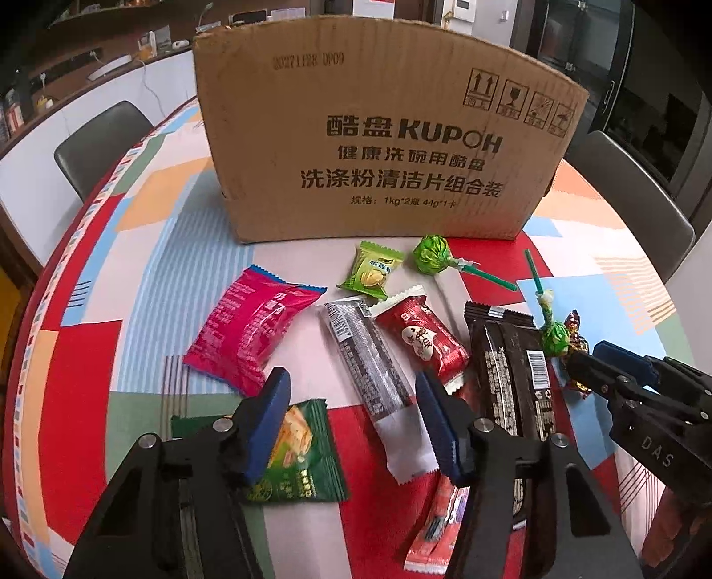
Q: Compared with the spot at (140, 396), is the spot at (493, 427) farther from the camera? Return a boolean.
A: false
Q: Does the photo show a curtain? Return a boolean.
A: false
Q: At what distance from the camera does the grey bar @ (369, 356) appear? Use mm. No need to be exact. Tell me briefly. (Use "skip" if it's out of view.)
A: 135 millimetres.
